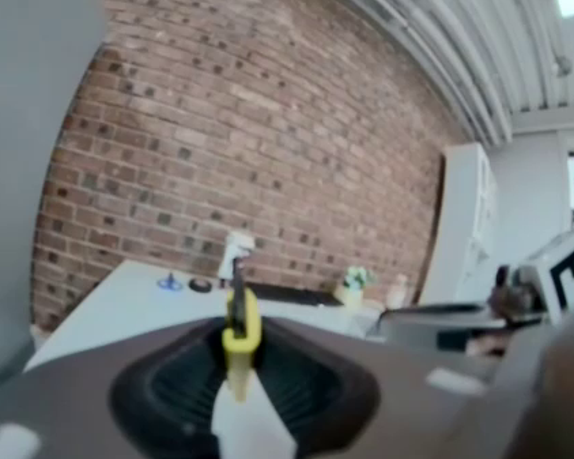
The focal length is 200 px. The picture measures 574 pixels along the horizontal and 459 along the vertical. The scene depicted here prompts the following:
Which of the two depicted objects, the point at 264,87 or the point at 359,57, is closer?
the point at 264,87

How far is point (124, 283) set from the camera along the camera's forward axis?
1.289 ft

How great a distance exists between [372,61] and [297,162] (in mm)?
861

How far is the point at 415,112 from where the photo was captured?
1220 mm

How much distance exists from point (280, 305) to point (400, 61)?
1.68m

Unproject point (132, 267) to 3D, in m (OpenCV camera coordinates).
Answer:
(-0.450, 0.123, 0.494)

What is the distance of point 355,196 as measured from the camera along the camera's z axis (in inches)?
38.59

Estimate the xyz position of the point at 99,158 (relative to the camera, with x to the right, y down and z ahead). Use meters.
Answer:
(-0.569, -0.220, 0.443)

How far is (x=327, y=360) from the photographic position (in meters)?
0.06

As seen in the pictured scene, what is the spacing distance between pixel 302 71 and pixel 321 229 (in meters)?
0.69

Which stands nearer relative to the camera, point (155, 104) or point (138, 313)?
point (138, 313)

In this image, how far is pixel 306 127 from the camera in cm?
79.9

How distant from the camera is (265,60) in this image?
0.67 meters

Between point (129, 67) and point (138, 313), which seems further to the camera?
point (129, 67)

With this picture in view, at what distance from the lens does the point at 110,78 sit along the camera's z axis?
0.41 metres

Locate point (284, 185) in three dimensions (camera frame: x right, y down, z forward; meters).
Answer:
(-0.005, -0.167, 0.782)

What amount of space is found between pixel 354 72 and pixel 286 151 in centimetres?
64.2

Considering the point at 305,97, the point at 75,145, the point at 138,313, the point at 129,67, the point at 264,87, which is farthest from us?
the point at 305,97

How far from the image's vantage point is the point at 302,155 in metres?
0.81

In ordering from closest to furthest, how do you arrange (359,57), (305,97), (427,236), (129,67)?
1. (129,67)
2. (305,97)
3. (359,57)
4. (427,236)

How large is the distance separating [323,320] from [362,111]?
0.97 meters

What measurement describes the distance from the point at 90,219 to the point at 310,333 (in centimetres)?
72.0

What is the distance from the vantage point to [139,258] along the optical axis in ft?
1.81
